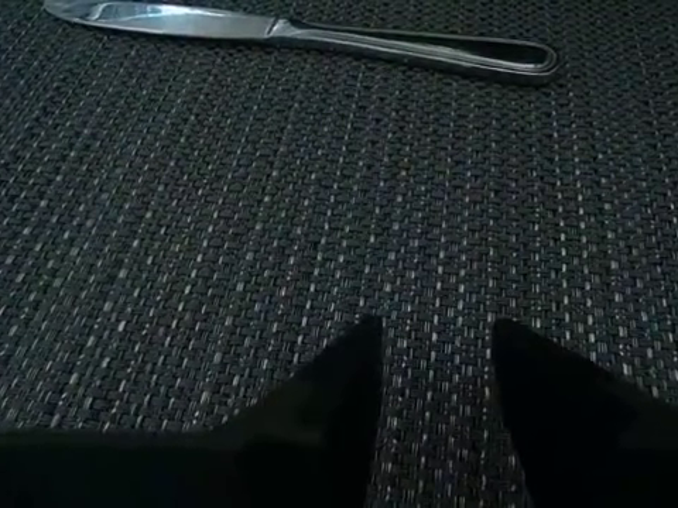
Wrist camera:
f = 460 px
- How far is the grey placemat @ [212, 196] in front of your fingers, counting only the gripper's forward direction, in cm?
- 5.0 cm.
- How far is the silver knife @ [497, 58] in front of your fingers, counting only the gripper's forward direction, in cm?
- 9.6 cm.
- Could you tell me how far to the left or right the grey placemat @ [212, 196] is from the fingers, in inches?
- Looks like 2.7 in to the left.
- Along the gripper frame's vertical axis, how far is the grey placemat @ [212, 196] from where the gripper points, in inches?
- Move 0.9 in up.
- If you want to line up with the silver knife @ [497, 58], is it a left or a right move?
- Should be right.
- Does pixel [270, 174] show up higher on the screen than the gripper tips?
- Yes.
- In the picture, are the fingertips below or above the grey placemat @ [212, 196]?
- In the picture, the fingertips are below the grey placemat @ [212, 196].
